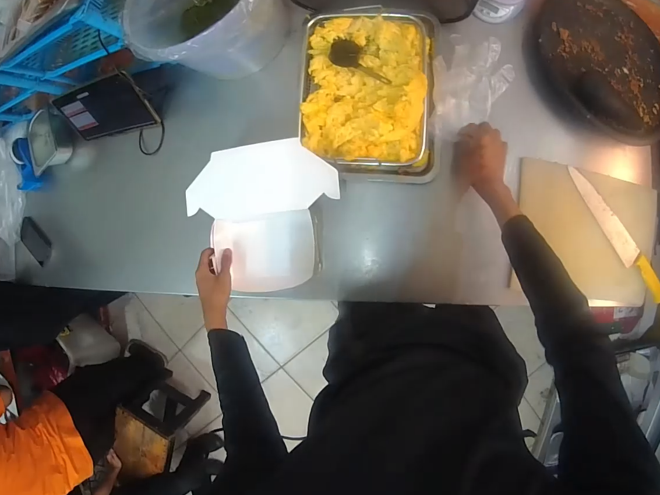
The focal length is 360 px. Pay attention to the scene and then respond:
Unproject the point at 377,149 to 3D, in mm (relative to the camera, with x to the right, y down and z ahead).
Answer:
(78, -166, 583)

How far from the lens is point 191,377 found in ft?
5.129

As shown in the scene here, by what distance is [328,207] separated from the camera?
646 millimetres

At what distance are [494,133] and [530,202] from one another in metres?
0.155

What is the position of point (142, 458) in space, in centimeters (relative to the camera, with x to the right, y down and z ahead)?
(-84.9, 90.4, 122.1)

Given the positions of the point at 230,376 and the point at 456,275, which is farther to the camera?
the point at 456,275

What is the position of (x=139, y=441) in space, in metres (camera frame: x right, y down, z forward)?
(-0.834, 0.805, 1.212)

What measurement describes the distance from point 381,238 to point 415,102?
0.815 feet

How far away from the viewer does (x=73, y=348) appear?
126.8cm

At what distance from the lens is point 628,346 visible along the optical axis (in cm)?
105.2

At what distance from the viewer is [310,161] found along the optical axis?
577mm

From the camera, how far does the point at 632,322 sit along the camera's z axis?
102.2 cm

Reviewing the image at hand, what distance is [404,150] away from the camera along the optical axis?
57.4 cm

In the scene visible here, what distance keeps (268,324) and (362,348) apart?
3.823ft

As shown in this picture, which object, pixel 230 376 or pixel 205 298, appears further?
pixel 205 298

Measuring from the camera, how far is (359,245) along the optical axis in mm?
649

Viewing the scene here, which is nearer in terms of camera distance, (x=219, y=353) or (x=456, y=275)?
(x=219, y=353)

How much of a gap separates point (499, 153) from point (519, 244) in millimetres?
164

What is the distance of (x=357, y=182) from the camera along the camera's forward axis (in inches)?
24.92

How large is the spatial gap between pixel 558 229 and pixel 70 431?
1481mm

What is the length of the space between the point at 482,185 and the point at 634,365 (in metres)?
1.279
